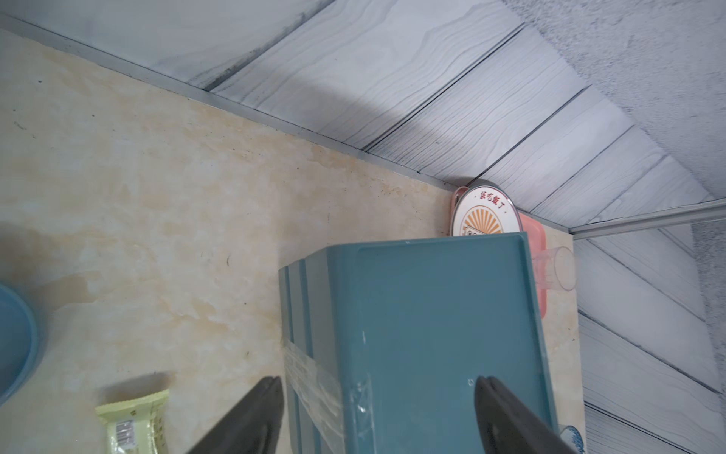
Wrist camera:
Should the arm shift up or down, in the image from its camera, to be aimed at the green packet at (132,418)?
down
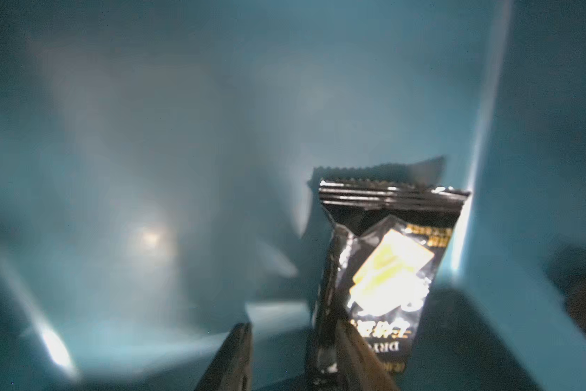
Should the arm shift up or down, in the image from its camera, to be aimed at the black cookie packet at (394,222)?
up
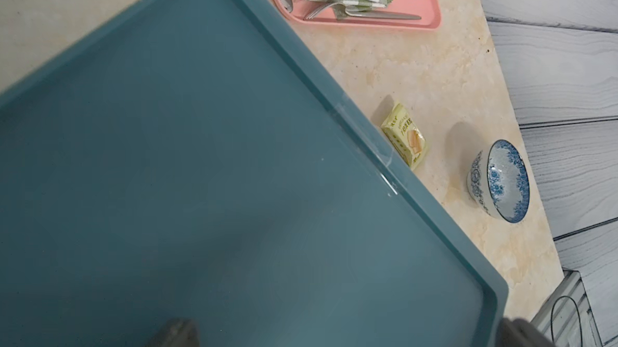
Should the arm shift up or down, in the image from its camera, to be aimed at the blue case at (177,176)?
up
